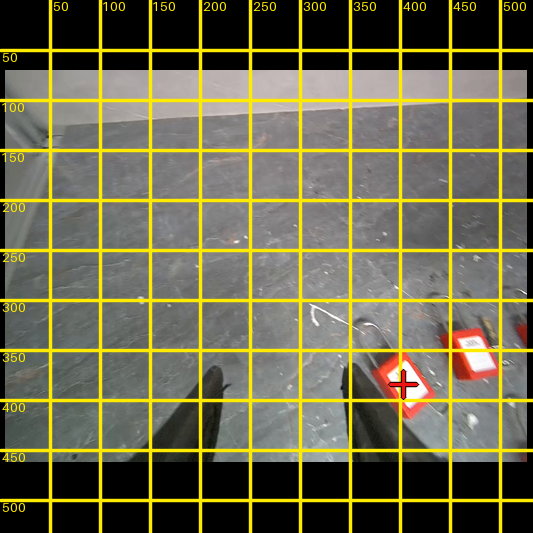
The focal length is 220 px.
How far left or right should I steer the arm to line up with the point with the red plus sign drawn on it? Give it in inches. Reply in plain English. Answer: Estimate: 4.9 inches to the right.
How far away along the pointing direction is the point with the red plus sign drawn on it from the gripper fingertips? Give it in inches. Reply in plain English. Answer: 3.1 inches in the pointing direction.
